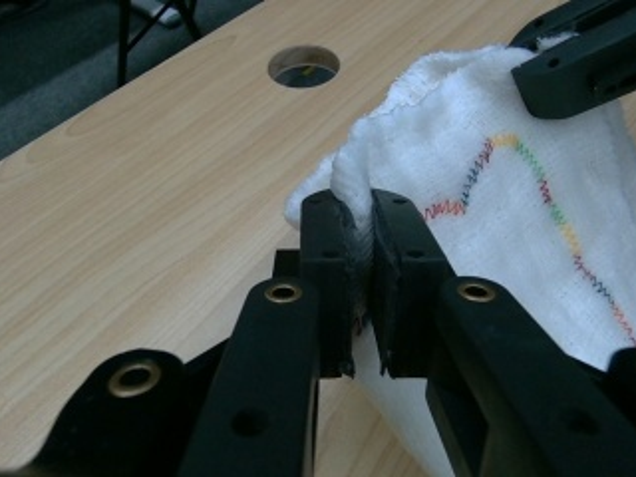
quick q: the spot at (360,263) under 3 inches from the cam? -> nope
Tell me the distance from the viewpoint to the spot at (519,197). Roughly is fine. Write numbers in words. -> six inches
Range to the spot at (320,434)? Roughly is fine. Write numbers in words. -> six inches
Tell me the distance from the camera to the spot at (18,223). Roughly is fine. Write numbers in words. -> nine inches
how far away is the spot at (505,156) from the camera in this shot
Roughly is fine. Write numbers in words. -> five inches
Checking: how far is the spot at (609,317) from my camera right now? Roughly is fine. Write numbers in words. -> six inches
